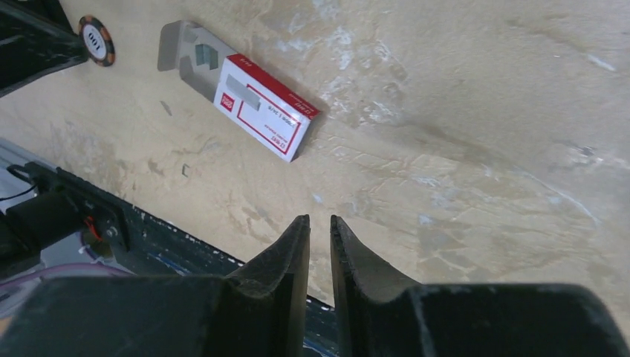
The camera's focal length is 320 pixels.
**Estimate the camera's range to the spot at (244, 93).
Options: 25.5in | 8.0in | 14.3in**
8.0in

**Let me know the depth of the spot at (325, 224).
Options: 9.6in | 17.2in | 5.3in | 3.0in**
9.6in

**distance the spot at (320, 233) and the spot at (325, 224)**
0.4in

